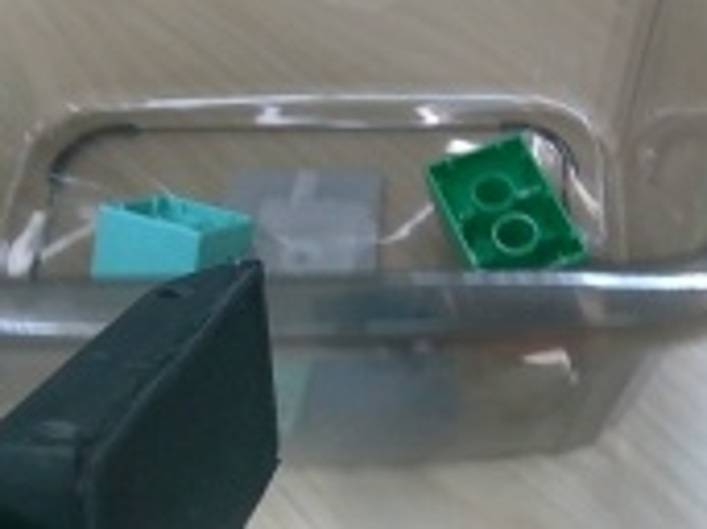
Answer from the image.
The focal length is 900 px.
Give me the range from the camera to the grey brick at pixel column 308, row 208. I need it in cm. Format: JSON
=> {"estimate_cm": 29.7}
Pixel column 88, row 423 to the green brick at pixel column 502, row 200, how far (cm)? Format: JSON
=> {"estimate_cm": 21.7}
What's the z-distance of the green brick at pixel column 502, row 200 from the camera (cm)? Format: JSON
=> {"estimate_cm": 27.5}
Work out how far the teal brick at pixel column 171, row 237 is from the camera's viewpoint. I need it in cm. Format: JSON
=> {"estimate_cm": 26.2}
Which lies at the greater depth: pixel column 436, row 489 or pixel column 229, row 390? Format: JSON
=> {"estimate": "pixel column 436, row 489"}
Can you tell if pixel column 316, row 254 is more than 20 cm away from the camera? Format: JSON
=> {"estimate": true}
